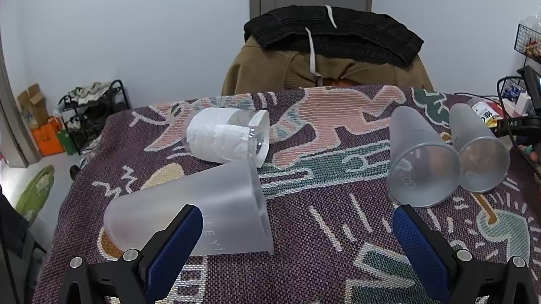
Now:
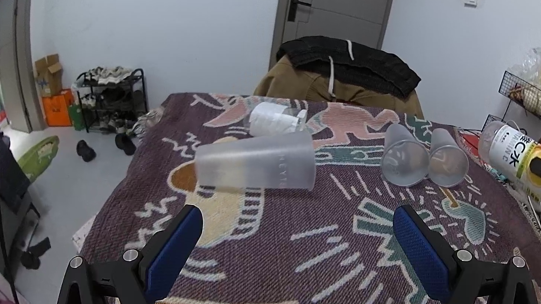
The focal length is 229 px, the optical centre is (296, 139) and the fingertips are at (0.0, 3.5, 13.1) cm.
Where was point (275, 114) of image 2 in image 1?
[217, 127]
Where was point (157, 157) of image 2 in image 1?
[85, 212]
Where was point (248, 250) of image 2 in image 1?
out of view
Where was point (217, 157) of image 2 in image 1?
[127, 217]
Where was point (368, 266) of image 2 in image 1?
out of view
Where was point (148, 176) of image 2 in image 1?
[73, 243]
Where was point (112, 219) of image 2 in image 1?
out of view
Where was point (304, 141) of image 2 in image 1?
[237, 180]
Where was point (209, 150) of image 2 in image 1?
[120, 206]
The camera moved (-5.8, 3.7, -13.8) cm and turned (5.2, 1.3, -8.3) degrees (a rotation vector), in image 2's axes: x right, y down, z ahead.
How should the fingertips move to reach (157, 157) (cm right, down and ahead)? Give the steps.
Match in image 1: (85, 212)
Lens distortion: too large to triangulate
Depth ≈ 29.9 cm
Right of the camera ≈ -20.8 cm
Down from the camera ≈ 2.8 cm
Offset = (right, down, depth) − fingertips = (-20.8, 2.8, 29.9) − (0.0, 3.5, 13.1) = (-20.8, -0.7, 16.8) cm
Between the fingers? no
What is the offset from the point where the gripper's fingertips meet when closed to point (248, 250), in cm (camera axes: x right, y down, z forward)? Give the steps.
Match in image 1: out of view, so can't triangulate
Depth ≈ 22.6 cm
Right of the camera ≈ -5.2 cm
Down from the camera ≈ 12.2 cm
Offset = (right, down, depth) − fingertips = (-5.2, 12.2, 22.6) − (0.0, 3.5, 13.1) = (-5.2, 8.7, 9.5) cm
Between the fingers? no
